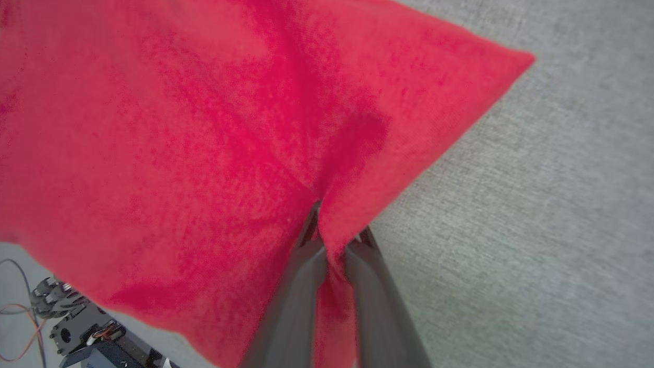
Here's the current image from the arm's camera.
Q: Work out how far the point at x=501, y=91 is from the camera's viewpoint.
A) 3.6 inches B) 5.8 inches C) 9.3 inches D) 15.1 inches
A: A
Q: Work out how far the point at x=521, y=288 is from the camera's viewpoint.
A) 7.4 inches B) 1.0 inches C) 1.9 inches D) 3.7 inches
A: D
Q: Measure the straight-line distance from the point at x=501, y=91 to the point at x=368, y=209.
A) 1.6 inches B) 1.0 inches C) 0.6 inches D) 2.5 inches
A: D
